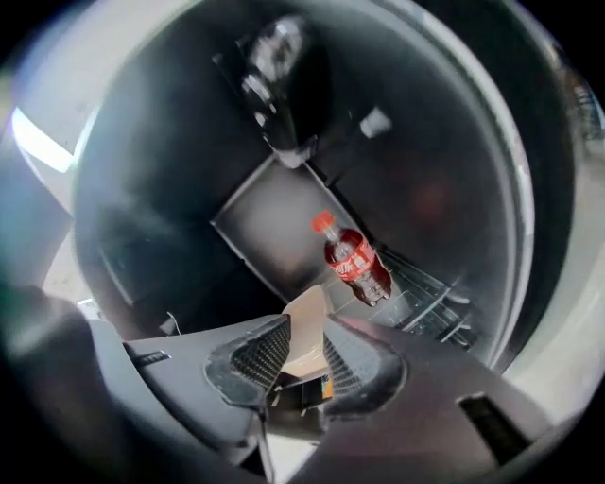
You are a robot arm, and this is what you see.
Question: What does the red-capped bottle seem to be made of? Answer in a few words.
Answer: Clear plastic

Question: What distance is the spot at (354,260) from the camera at?
Answer: About 17.8 centimetres

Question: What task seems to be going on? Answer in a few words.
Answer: Picking up a bottle

Question: the depth at the surface at (354,280)?
Answer: About 18.9 centimetres

Question: camera to the surface at (299,237) distance pls
Answer: About 38.3 centimetres

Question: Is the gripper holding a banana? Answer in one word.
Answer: No

